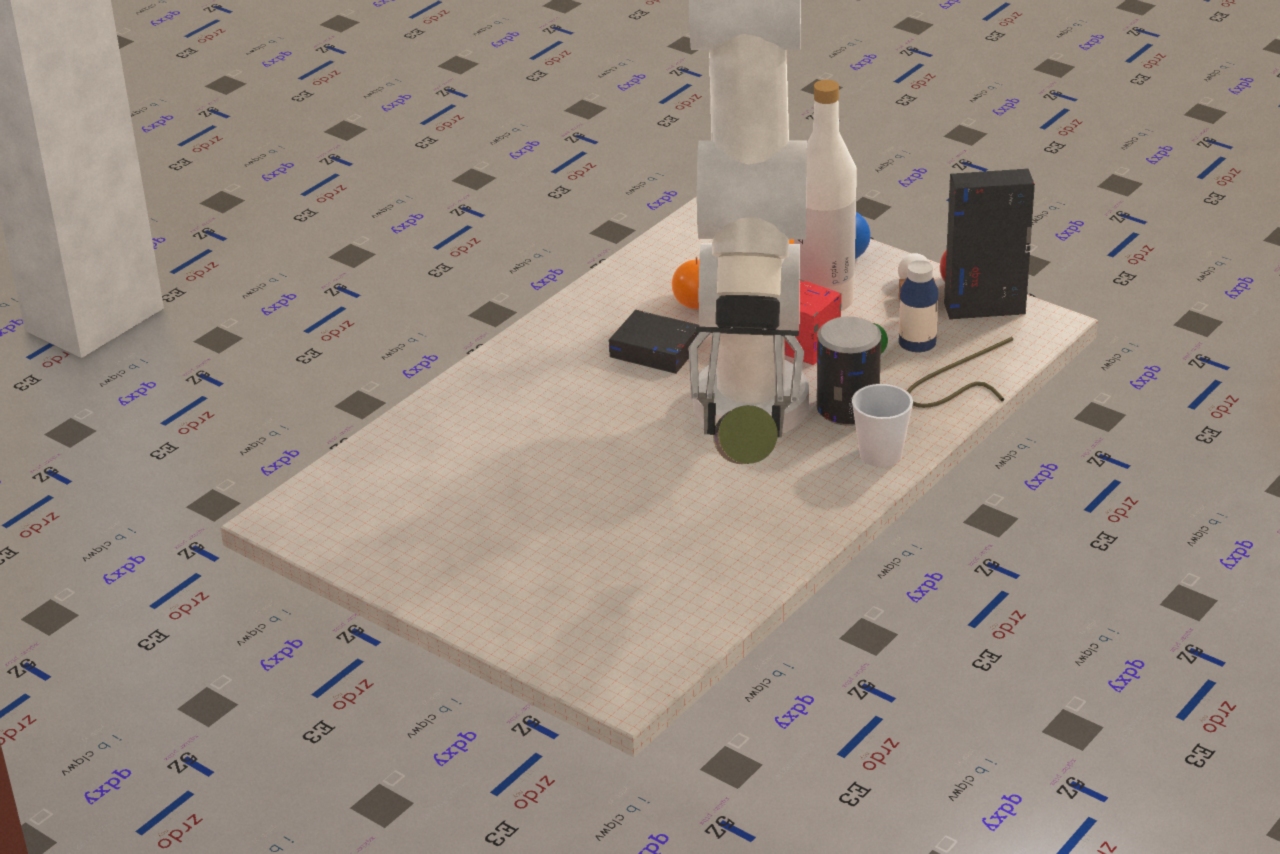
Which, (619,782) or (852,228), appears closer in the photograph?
(852,228)

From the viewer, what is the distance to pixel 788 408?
287.8cm

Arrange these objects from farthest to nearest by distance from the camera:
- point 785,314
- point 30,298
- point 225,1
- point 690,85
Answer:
point 225,1 → point 690,85 → point 30,298 → point 785,314

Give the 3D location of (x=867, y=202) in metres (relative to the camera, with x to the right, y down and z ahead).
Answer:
(0.437, -0.431, 4.743)

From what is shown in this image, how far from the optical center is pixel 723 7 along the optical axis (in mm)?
2521

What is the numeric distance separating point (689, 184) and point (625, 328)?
1.82 m

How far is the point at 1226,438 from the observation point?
4085mm

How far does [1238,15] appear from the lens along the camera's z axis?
5.33m

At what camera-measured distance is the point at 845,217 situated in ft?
9.94

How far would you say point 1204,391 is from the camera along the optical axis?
165.22 inches

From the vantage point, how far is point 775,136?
2569 mm

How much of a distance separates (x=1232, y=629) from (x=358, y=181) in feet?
6.63

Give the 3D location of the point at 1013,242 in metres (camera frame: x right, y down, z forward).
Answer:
(0.457, -0.226, 3.022)

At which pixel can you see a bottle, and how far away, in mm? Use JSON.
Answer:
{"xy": [745, 435], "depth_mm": 2513}

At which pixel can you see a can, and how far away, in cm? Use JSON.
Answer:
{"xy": [845, 365], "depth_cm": 285.1}

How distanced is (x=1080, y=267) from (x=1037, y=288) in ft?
0.36

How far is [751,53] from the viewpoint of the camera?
254.2 cm

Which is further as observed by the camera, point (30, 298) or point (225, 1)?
point (225, 1)

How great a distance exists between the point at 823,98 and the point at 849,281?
10.09 inches
